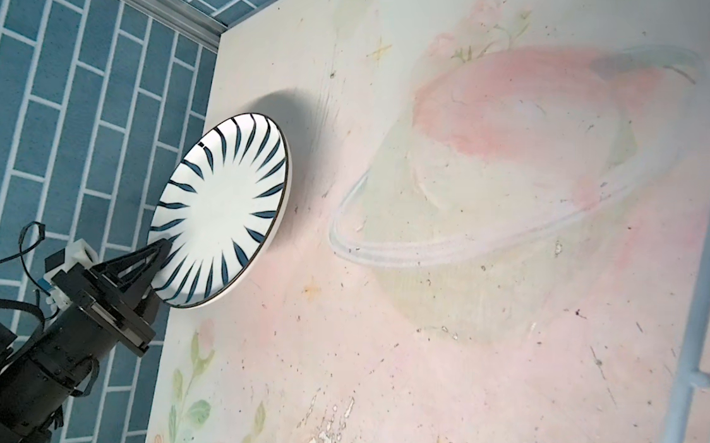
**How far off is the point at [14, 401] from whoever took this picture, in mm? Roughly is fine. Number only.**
334

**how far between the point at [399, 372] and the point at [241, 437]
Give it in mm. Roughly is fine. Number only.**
213

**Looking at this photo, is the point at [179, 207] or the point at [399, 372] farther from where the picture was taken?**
point at [179, 207]

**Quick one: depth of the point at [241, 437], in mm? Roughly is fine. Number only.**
432

